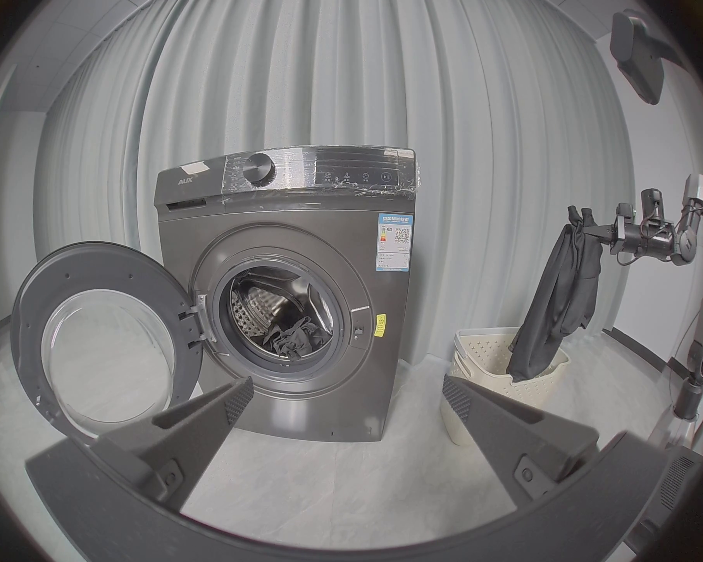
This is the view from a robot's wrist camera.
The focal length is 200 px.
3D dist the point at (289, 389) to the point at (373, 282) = 0.372 m.
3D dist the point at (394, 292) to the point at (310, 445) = 0.593 m.
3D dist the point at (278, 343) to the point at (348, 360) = 0.244 m.
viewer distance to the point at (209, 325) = 0.438 m.
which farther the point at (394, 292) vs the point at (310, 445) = The point at (310, 445).
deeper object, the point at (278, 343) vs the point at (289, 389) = The point at (278, 343).
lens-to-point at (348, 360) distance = 0.462 m.
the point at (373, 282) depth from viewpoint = 0.400 m.
